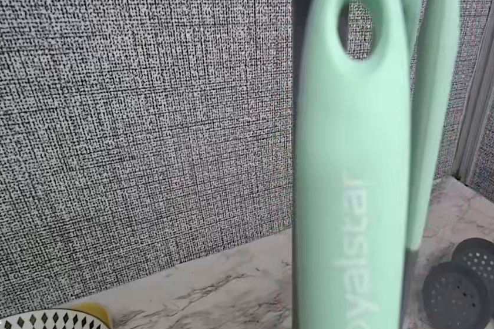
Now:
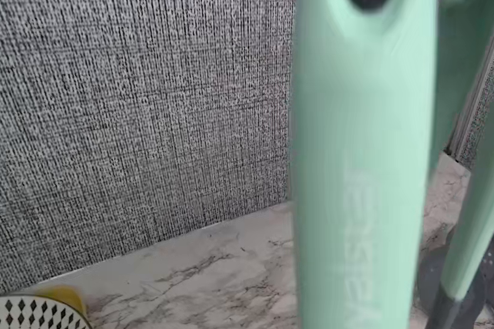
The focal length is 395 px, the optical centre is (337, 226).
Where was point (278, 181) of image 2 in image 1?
[291, 206]
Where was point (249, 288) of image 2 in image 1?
[262, 304]
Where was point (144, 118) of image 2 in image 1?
[168, 150]
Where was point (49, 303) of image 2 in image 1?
[79, 316]
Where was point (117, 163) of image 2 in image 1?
[144, 191]
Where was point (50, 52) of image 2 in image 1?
[88, 94]
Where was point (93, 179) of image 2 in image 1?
[122, 205]
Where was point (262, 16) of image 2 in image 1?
[273, 56]
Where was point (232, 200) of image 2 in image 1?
[248, 225]
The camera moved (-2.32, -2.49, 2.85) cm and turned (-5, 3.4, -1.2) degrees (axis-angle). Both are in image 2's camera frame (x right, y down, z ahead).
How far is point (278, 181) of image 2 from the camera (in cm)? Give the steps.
Match in image 1: (291, 206)
Lens distortion: small
With the camera's turn undone = (291, 206) rotated by (5, -3.4, 1.2) degrees = (267, 170)
Shift in x = 267 − 278 = -11 px
Pixels from centre = 267 − 337 = -70 px
Depth = (focal length × move right − pixels from centre × move ahead) ÷ shift = (395 × (-2.32) − (-70) × 2.85) ÷ (-11) = (-916.4 − (-199.5)) ÷ (-11) = -716.9 ÷ (-11) = 65.2 cm
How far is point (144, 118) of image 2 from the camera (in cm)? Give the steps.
Match in image 1: (168, 150)
Lens distortion: small, but non-square pixels can throw off triangulation
Depth by eye ≈ 48.7 cm
